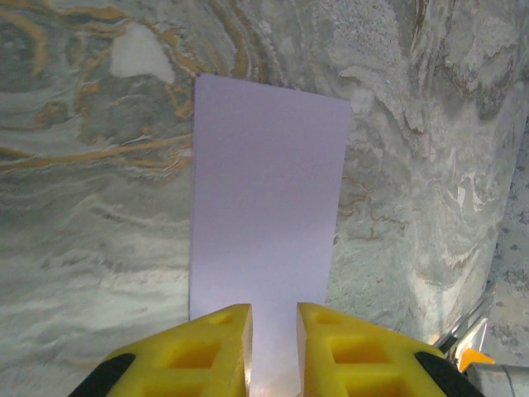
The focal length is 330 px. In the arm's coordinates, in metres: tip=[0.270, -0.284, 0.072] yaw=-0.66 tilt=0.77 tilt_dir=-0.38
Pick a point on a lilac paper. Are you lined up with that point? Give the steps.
Lilac paper: pixel (269, 145)
Where the gripper would land, going straight down: (177, 258)
Error right in the image: about 0.050 m
Error up in the image: about 0.043 m
Image right, in the arm's axes = (cos(yaw), sin(yaw)) = (cos(-0.66), sin(-0.66)) = (0.790, -0.613)
Image up, in the arm's axes = (-sin(yaw), cos(yaw)) = (0.613, 0.790)
Move = error right * image right + error up * image up = 0.050 * (0.790, -0.613) + 0.043 * (0.613, 0.790) = (0.066, 0.003) m
New position = tip + move = (0.270, -0.284) + (0.066, 0.003) = (0.336, -0.281) m
Length of the move = sqrt(0.066^2 + 0.003^2) = 0.066 m
Lined up (within 0.02 m)? 0.066 >= 0.02, so no
